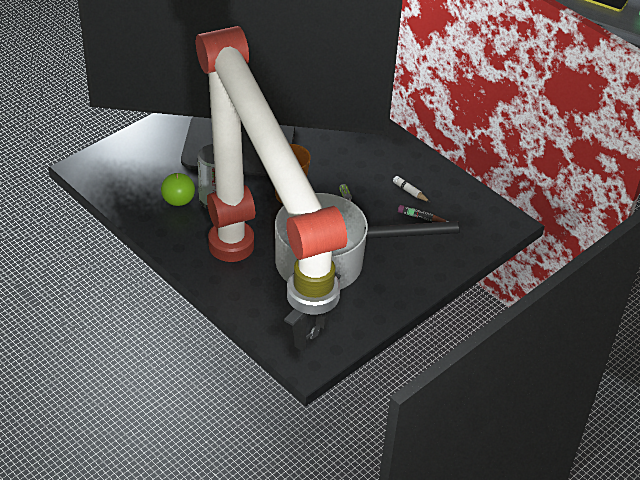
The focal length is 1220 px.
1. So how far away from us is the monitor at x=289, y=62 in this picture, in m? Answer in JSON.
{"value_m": 2.36}
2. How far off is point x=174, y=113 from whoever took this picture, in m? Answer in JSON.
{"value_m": 2.48}
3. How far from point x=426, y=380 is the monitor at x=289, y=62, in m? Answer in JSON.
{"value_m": 0.77}
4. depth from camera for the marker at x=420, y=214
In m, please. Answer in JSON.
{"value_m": 2.39}
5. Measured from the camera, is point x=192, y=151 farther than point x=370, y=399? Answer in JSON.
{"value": false}
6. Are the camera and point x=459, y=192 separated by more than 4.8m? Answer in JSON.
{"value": false}
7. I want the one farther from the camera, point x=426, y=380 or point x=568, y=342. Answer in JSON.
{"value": "point x=568, y=342"}
